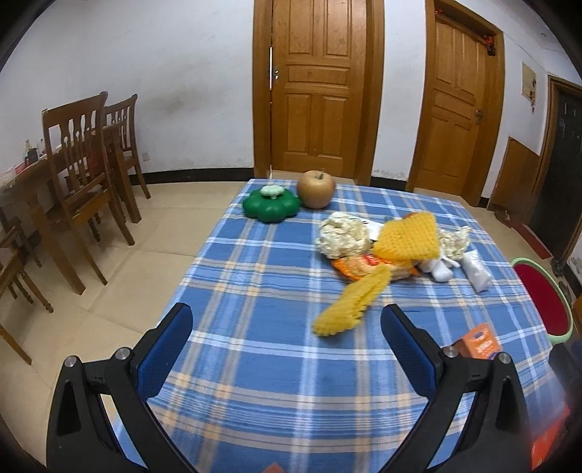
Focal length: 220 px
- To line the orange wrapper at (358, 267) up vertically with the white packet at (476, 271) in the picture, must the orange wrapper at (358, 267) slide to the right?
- Yes
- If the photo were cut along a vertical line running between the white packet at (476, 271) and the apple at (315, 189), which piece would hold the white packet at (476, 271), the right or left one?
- Right
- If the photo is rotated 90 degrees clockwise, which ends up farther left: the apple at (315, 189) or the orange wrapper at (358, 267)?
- The orange wrapper
